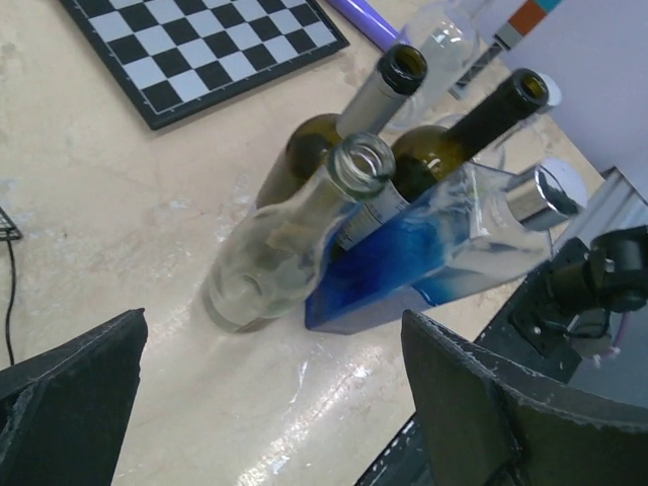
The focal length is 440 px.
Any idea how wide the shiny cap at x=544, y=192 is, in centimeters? 3.8 centimeters
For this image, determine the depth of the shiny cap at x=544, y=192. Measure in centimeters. 21.6 centimeters
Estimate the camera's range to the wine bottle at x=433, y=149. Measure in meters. 0.334 meters
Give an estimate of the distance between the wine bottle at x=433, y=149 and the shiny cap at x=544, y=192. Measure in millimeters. 129 millimeters
